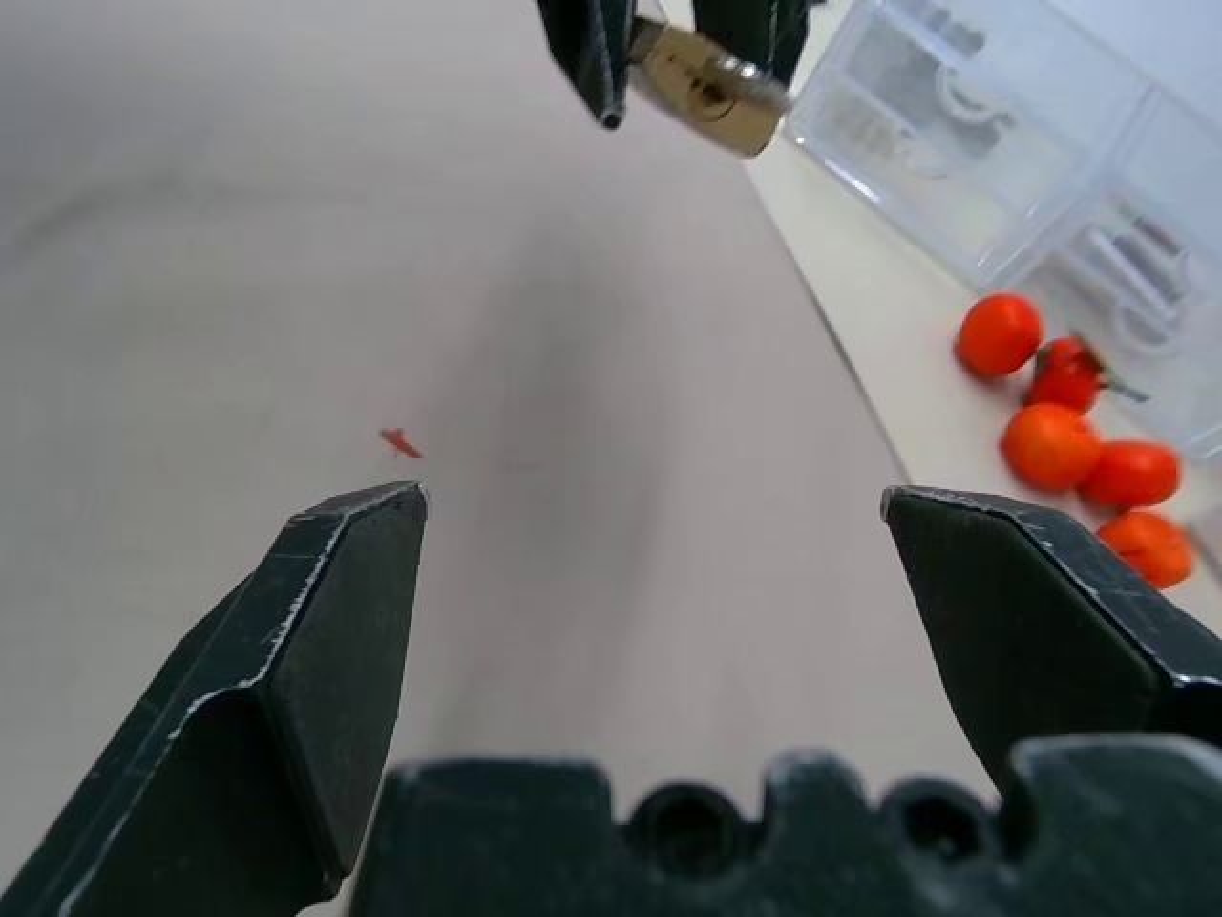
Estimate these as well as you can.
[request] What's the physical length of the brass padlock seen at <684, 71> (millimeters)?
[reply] Somewhere around 26 mm.
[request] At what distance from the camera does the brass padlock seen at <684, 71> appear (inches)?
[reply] The brass padlock seen at <684, 71> sits about 4.6 in away.
